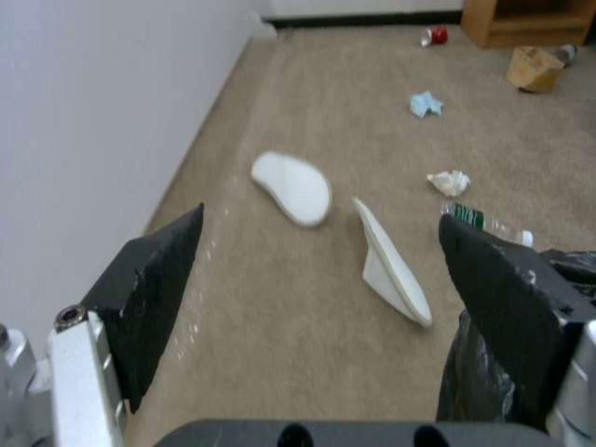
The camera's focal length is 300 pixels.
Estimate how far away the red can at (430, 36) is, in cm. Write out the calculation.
True span ≈ 11.6 cm
Opposite edges: (421, 38), (448, 33)
Span in the image = √((448 - 421)² + (38 - 33)²) = 27 px
Distance from the camera = focal length · true span / span in the image = 300 · 11.6 / 27 = 128.9 cm
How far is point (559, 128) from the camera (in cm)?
87.4
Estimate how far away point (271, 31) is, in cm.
151.3
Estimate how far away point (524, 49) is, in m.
1.073
